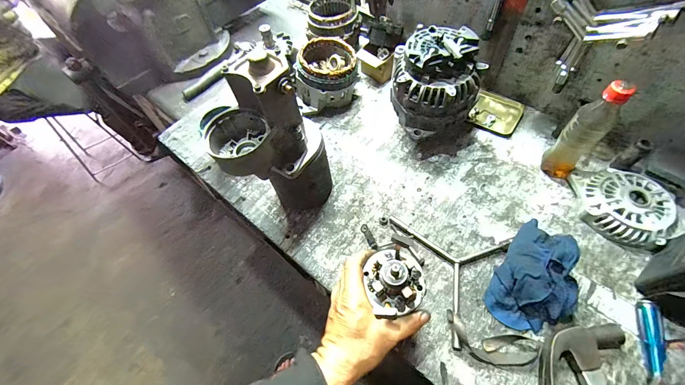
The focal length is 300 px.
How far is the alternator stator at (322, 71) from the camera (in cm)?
68.5
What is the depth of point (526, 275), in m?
0.401
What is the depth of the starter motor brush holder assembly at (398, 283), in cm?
35.3
